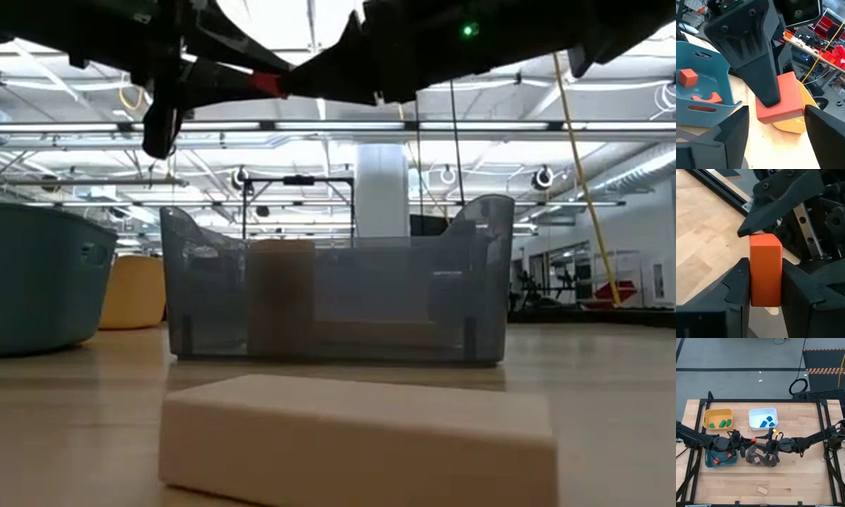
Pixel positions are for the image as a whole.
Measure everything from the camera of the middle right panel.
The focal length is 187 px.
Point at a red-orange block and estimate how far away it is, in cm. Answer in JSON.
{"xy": [766, 269], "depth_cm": 8.8}
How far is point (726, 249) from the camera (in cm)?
43.1
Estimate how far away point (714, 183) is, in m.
0.62
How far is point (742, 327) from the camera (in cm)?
6.0
